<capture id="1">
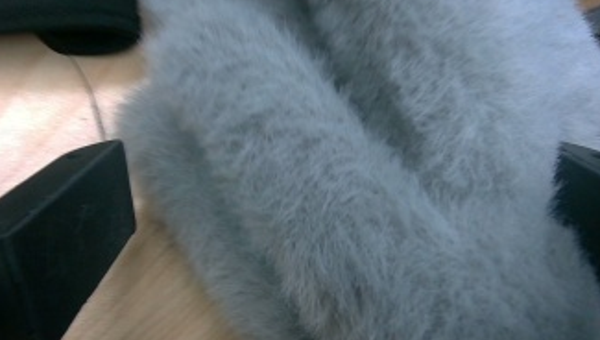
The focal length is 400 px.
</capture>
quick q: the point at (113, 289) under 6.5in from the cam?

yes

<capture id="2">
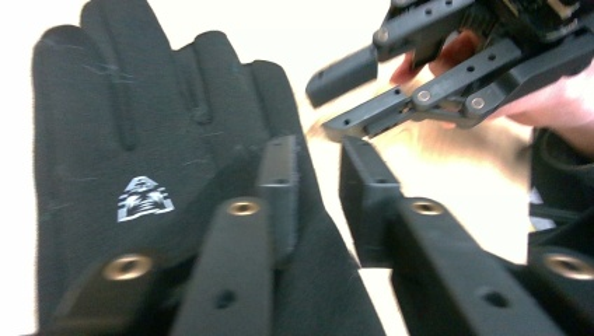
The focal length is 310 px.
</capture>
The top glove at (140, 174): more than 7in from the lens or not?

no

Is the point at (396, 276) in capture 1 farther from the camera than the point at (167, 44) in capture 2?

no

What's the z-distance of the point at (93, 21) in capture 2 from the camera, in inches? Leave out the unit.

6.3

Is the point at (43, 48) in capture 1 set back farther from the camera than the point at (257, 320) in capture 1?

yes

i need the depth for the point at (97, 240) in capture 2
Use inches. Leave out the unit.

4.2

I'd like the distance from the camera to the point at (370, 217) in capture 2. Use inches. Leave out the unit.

3.3

